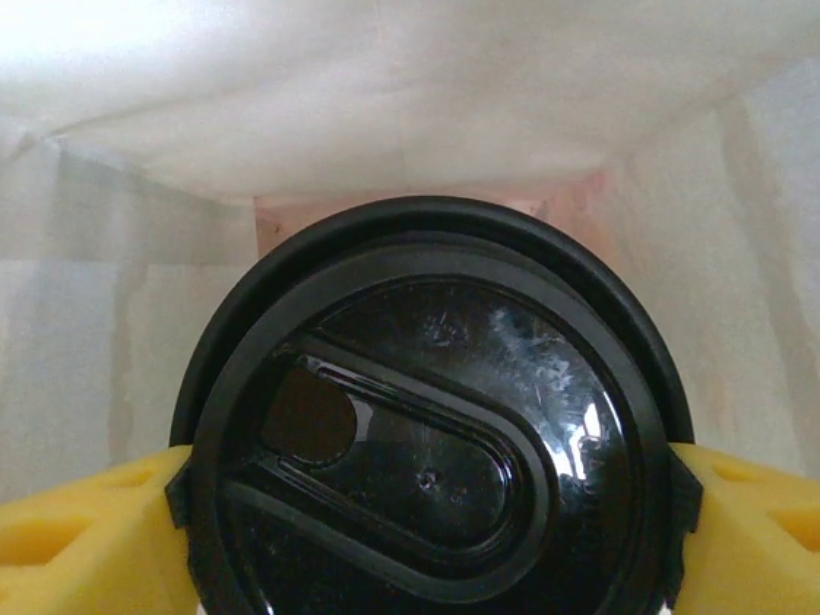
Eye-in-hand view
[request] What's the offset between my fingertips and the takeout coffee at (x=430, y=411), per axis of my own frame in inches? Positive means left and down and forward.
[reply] (0.0, -0.6, 0.0)
